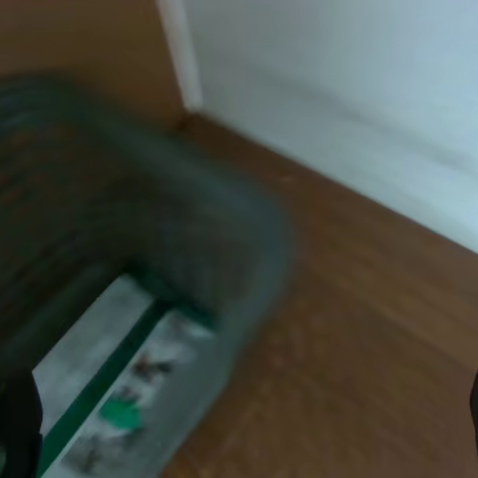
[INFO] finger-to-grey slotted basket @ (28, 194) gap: 16 inches.
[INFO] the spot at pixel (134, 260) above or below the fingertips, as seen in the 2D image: Above.
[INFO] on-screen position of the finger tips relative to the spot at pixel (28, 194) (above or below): Below.
